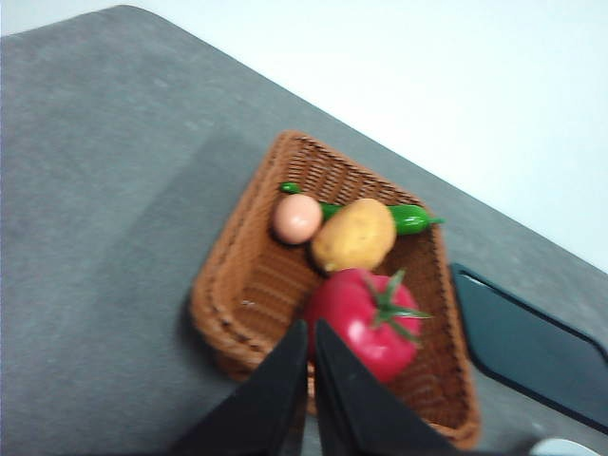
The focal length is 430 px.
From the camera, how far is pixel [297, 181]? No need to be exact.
I'd say 463 millimeters.

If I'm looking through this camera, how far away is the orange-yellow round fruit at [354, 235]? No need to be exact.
About 350 millimeters.

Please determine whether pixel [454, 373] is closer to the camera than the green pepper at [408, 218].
Yes

